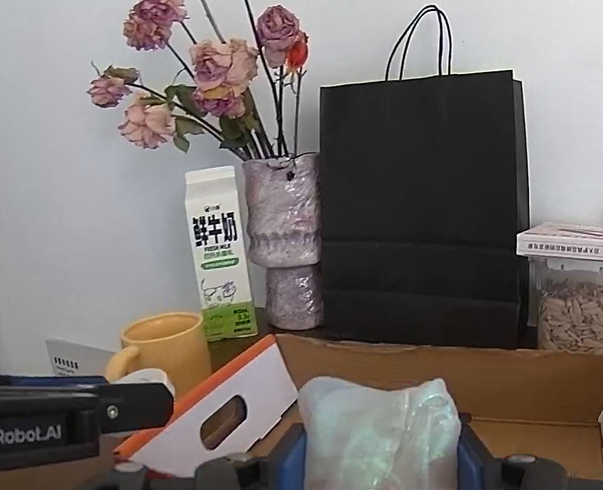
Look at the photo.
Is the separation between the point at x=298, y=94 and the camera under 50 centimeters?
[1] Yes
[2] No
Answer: [2] No
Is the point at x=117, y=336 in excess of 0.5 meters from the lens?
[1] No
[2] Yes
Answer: [2] Yes
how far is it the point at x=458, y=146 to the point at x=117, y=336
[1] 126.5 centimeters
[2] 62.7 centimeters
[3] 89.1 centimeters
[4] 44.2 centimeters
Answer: [3] 89.1 centimeters
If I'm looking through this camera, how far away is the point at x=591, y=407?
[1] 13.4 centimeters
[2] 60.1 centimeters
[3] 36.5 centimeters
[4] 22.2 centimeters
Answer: [3] 36.5 centimeters
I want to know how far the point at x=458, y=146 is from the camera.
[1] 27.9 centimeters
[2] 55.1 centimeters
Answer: [2] 55.1 centimeters
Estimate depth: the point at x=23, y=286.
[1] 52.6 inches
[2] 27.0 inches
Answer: [1] 52.6 inches
